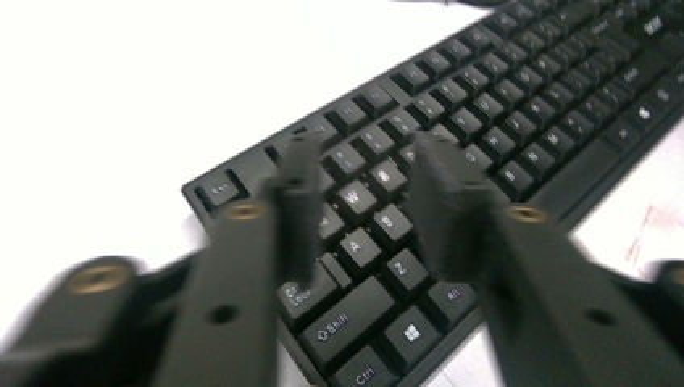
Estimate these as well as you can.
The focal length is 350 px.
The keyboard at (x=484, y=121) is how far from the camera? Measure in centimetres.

I'd estimate 18.9cm.

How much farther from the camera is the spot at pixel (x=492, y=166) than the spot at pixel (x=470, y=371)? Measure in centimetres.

I'd say 3.0cm.

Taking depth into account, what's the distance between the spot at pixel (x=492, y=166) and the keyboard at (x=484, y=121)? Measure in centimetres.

Just about 2.9cm.

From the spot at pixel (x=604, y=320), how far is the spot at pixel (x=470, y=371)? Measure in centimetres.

I'd say 10.5cm.

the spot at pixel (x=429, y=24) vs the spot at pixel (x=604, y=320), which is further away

The spot at pixel (x=429, y=24), it's more distant.

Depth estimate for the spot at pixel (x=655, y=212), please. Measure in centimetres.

Around 19.0cm.

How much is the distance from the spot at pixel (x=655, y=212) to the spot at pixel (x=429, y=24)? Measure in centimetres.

approx 18.5cm

